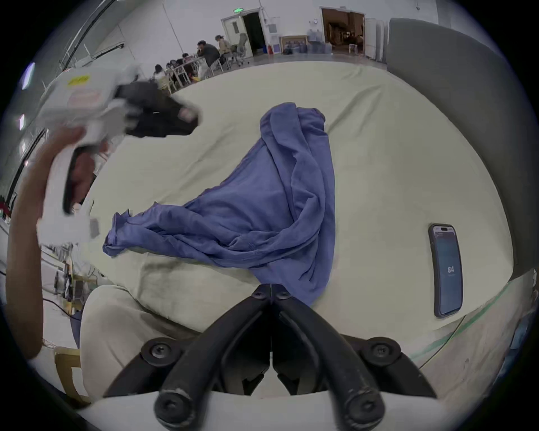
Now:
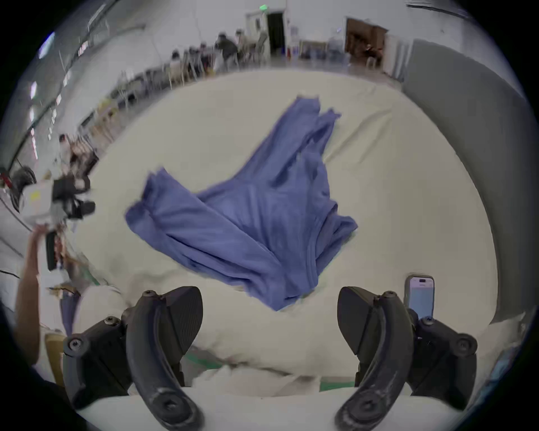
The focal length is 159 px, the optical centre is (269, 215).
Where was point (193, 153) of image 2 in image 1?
[193, 145]
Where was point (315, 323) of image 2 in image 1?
[347, 288]
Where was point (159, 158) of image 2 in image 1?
[159, 157]
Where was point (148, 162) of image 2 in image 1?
[147, 163]
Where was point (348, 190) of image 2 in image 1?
[353, 155]
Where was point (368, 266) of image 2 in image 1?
[387, 222]
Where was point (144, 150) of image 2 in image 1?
[141, 154]
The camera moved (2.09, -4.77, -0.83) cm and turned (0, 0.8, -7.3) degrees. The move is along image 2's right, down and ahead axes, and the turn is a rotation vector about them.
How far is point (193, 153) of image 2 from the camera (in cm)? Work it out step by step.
Same point in image 1: (193, 145)
Lens distortion: too large to triangulate
Depth by eye ≈ 40.3 cm
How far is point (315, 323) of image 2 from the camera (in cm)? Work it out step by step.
Same point in image 1: (347, 288)
Lens distortion: too large to triangulate
Depth by eye ≈ 18.9 cm
